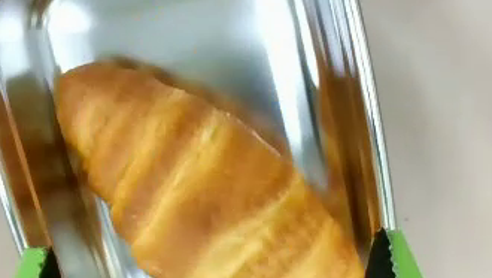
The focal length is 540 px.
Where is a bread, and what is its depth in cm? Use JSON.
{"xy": [218, 214], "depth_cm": 17.9}
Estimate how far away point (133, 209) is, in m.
0.19
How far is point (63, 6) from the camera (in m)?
0.21
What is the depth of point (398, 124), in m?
0.21
